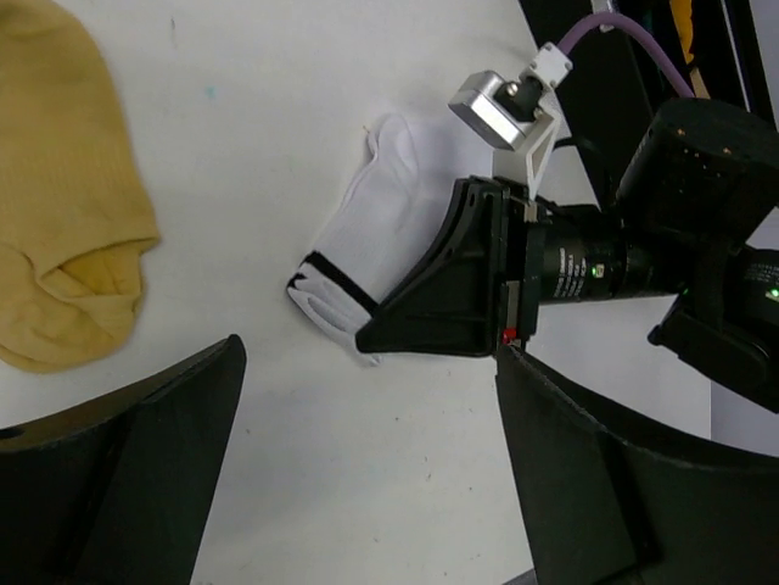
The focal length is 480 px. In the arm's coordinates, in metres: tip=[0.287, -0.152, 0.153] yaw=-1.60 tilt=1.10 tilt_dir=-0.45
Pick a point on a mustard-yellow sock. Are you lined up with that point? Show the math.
Mustard-yellow sock: at (77, 213)
Spot straight below the gripper: (215, 340)
Error right in the picture ≈ -0.070 m
Error up in the picture ≈ 0.058 m
Picture right, in the arm's axes = (cos(yaw), sin(yaw)) = (cos(-1.60), sin(-1.60)) = (-0.029, -1.000)
Picture up, in the arm's axes = (-sin(yaw), cos(yaw)) = (1.000, -0.029)
Move = error right × picture right + error up × picture up = -0.070 × (-0.029, -1.000) + 0.058 × (1.000, -0.029) = (0.060, 0.068) m
Goal = tip + move = (0.287, -0.152) + (0.060, 0.068) = (0.347, -0.084) m
Length of the move = √(0.060² + 0.068²) = 0.091 m
Lined up (within 0.02 m)? 0.091 ≥ 0.02, so no
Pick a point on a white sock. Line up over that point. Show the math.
White sock: at (385, 226)
Spot straight below the gripper: (215, 340)
Error right in the picture ≈ 0.112 m
Error up in the picture ≈ 0.079 m
Picture right, in the arm's axes = (cos(yaw), sin(yaw)) = (cos(-1.60), sin(-1.60)) = (-0.029, -1.000)
Picture up, in the arm's axes = (-sin(yaw), cos(yaw)) = (1.000, -0.029)
Move = error right × picture right + error up × picture up = 0.112 × (-0.029, -1.000) + 0.079 × (1.000, -0.029) = (0.076, -0.114) m
Goal = tip + move = (0.287, -0.152) + (0.076, -0.114) = (0.363, -0.266) m
Length of the move = √(0.076² + (-0.114)²) = 0.137 m
Lined up before moving (within 0.02 m)? 0.137 ≥ 0.02, so no
